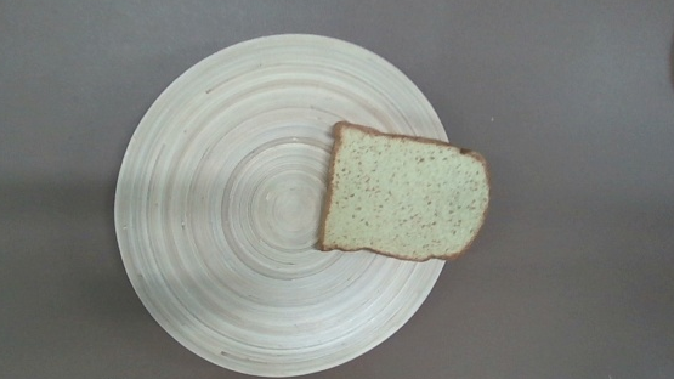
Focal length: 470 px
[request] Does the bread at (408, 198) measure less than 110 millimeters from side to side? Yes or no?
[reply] no
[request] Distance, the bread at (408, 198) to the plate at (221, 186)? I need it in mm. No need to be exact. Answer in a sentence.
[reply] The real-world distance between the bread at (408, 198) and the plate at (221, 186) is approximately 163 millimeters.
